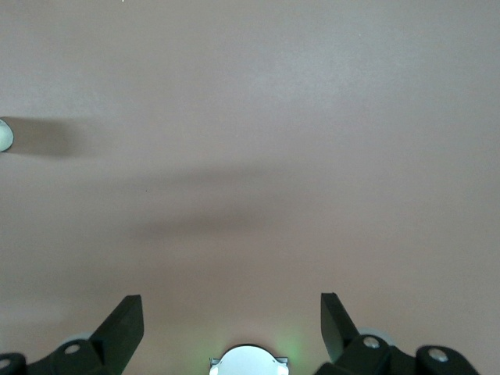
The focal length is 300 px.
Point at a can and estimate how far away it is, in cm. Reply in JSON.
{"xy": [4, 133], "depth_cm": 59.6}
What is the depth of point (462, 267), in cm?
63.7
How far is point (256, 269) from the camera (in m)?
0.665
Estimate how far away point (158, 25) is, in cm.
55.9
